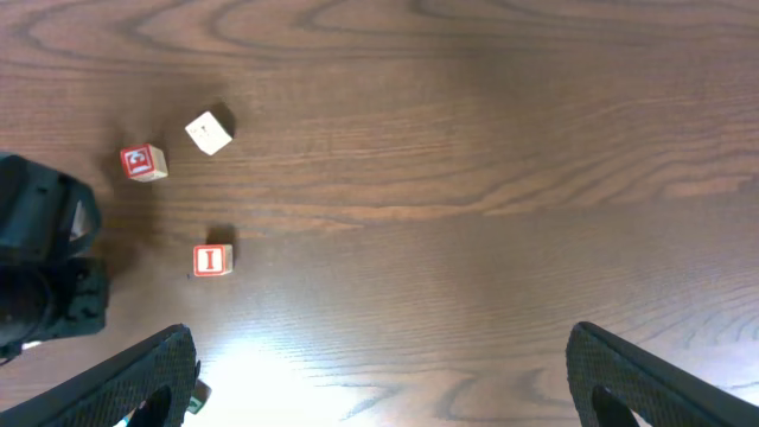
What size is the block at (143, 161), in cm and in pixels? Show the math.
Physical size ≈ 3.6 cm
Endpoints: (139, 146), (148, 180)
Apparent size = √((148 − 139)² + (180 − 146)²) = 35 px
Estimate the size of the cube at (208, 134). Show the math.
Physical size ≈ 3.6 cm
Endpoints: (197, 119), (219, 148)
Apparent size = √((219 − 197)² + (148 − 119)²) = 36 px
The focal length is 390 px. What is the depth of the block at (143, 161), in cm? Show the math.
Depth = focal length × physical size ÷ apparent size = 390 × 3.6 ÷ 35 = 40.1 cm
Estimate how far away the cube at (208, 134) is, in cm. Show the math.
Depth = focal length × physical size ÷ apparent size = 390 × 3.6 ÷ 36 = 39.0 cm
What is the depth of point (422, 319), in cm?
43.2
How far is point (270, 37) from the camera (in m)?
0.442
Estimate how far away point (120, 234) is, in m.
0.415
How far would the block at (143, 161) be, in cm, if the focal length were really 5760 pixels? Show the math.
Depth = focal length × physical size ÷ apparent size = 5760 × 3.6 ÷ 35 = 592.5 cm
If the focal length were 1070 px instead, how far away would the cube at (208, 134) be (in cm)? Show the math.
Depth = focal length × physical size ÷ apparent size = 1070 × 3.6 ÷ 36 = 107.0 cm
